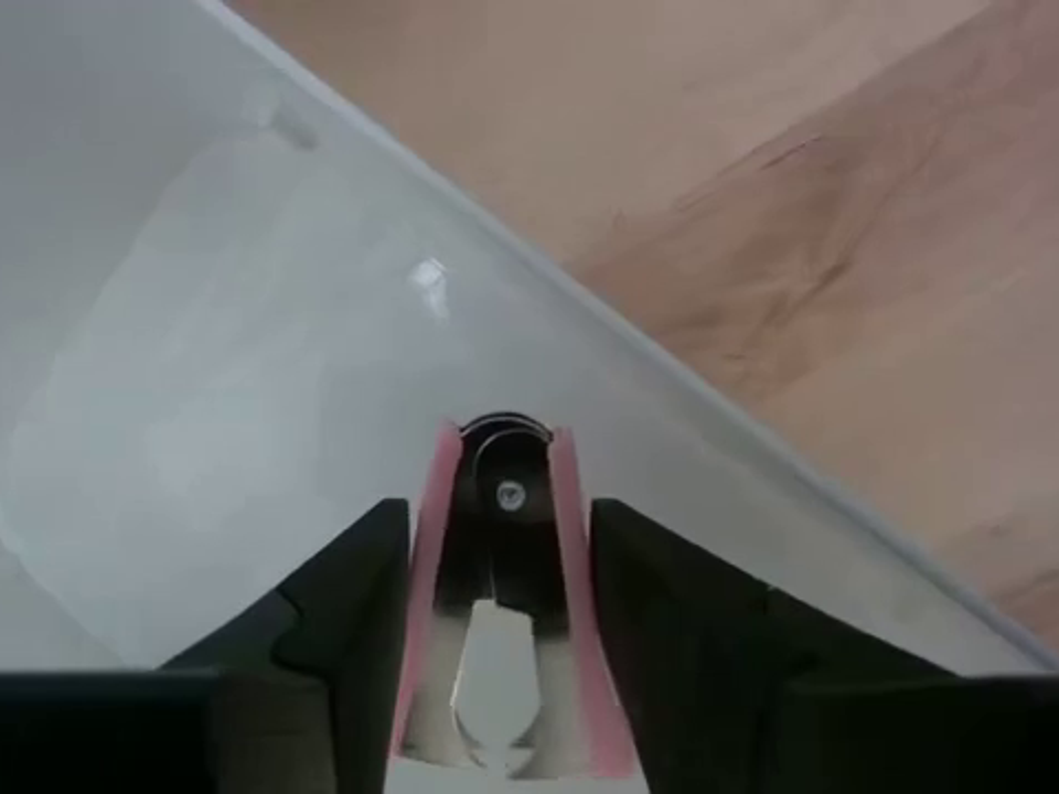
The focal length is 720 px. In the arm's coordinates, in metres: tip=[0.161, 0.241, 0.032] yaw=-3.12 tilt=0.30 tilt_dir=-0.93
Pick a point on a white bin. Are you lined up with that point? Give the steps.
White bin: pixel (148, 376)
Going straight down, the gripper lands at: (505, 528)
Offset right in the picture ≈ -0.083 m
Offset up in the picture ≈ 0.020 m
Picture right, in the arm's axes = (cos(yaw), sin(yaw)) = (cos(-3.12), sin(-3.12)) = (-1.000, -0.022)
Picture up, in the arm's axes = (-sin(yaw), cos(yaw)) = (0.022, -1.000)
Move = offset right × picture right + offset up × picture up = -0.083 × (-1.000, -0.022) + 0.020 × (0.022, -1.000) = (0.083, -0.018) m
Target = tip + move = (0.161, 0.241) + (0.083, -0.018) = (0.244, 0.223) m
Distance to move = √(0.083² + (-0.018)²) = 0.085 m
Lined up (within 0.02 m)? 0.085 ≥ 0.02, so no
